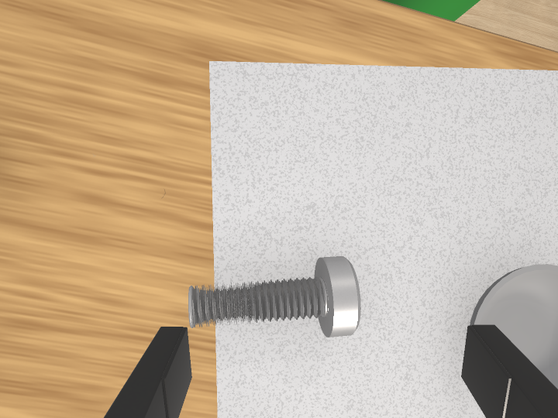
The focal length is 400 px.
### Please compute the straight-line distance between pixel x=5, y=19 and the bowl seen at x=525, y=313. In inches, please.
12.3 inches

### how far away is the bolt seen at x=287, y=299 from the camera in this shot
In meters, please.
0.184 meters

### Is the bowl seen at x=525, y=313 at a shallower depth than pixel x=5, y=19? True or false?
False

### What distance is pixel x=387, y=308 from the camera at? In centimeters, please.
21.9 centimeters

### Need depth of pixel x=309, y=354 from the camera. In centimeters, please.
21.3 centimeters

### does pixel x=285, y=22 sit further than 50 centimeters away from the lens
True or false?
False

